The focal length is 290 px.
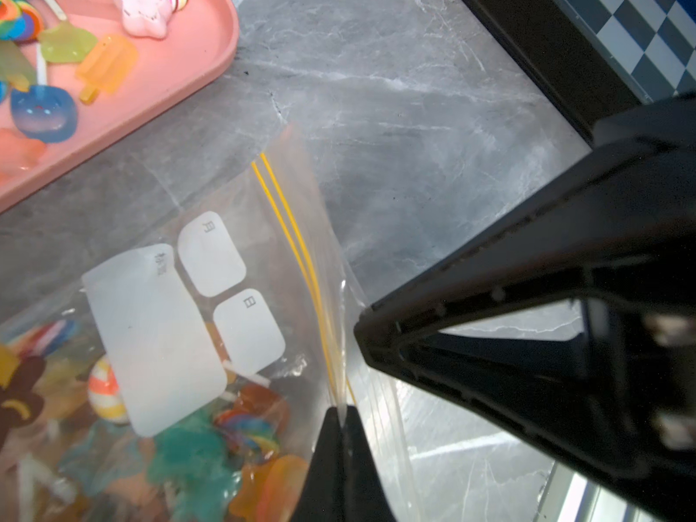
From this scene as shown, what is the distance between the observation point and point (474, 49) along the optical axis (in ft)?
0.720

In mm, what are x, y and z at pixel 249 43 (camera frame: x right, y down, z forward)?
(-55, -114, 161)

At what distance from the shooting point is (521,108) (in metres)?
0.221

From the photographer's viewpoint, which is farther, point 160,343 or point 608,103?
point 608,103

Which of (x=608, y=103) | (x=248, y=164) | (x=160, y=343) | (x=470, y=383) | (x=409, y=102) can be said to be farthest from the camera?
(x=608, y=103)

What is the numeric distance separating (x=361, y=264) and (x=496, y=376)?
0.082 m

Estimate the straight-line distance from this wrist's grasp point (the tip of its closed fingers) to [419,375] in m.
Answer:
0.029

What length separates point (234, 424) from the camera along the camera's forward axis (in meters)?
0.109

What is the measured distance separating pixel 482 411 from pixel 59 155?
17.3 cm

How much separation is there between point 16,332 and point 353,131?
16.8 cm

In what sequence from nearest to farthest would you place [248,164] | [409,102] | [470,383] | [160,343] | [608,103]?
[470,383] → [160,343] → [248,164] → [409,102] → [608,103]

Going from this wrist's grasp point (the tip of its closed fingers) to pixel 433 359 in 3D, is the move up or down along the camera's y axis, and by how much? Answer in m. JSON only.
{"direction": "up", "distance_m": 0.021}

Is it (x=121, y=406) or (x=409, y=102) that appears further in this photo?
(x=409, y=102)

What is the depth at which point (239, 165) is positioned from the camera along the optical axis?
143mm

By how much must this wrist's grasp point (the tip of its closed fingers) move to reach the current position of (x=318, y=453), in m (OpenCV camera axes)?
(-0.006, -0.004, -0.022)

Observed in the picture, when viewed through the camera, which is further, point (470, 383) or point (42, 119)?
point (42, 119)

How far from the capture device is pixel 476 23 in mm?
227

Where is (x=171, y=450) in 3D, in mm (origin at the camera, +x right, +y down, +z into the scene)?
(-60, 61, 100)

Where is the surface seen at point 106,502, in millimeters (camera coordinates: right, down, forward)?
(-76, 71, 92)

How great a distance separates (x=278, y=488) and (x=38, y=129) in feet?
0.525

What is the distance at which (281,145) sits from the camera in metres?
0.151

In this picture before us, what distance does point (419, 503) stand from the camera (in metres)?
0.136

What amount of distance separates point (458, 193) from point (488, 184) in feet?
0.086

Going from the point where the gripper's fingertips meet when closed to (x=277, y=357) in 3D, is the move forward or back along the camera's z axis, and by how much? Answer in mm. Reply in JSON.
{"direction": "forward", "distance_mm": 29}

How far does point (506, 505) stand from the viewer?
0.485 ft

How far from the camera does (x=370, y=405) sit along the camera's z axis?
0.452 feet

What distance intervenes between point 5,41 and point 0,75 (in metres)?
0.017
